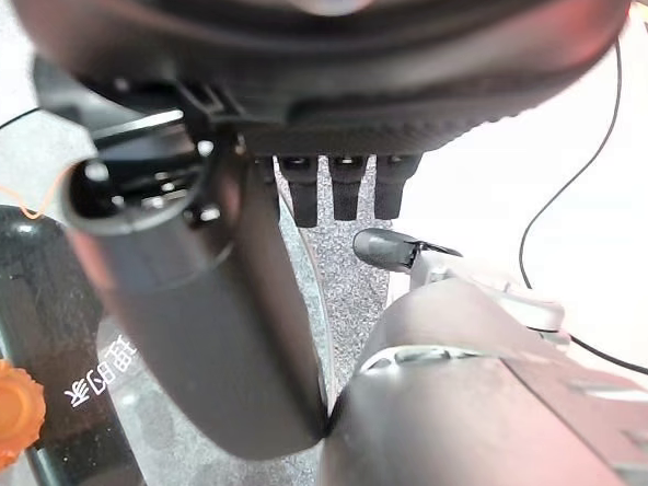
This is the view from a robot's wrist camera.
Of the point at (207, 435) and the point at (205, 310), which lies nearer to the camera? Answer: point at (205, 310)
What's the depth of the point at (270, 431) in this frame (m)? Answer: 0.087
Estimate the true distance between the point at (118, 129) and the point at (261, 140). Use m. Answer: 0.025
